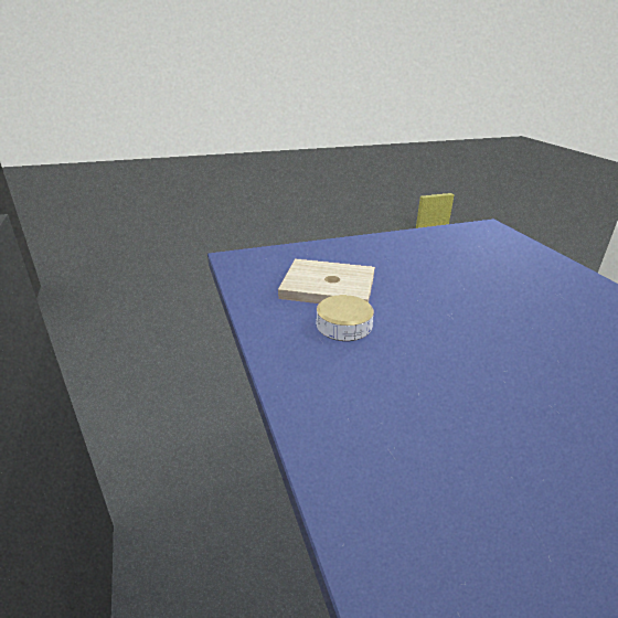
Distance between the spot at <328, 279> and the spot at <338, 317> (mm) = 163
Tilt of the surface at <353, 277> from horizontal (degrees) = 0
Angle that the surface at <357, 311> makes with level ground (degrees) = 0
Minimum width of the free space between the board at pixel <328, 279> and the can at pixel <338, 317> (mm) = 18
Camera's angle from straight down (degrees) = 59
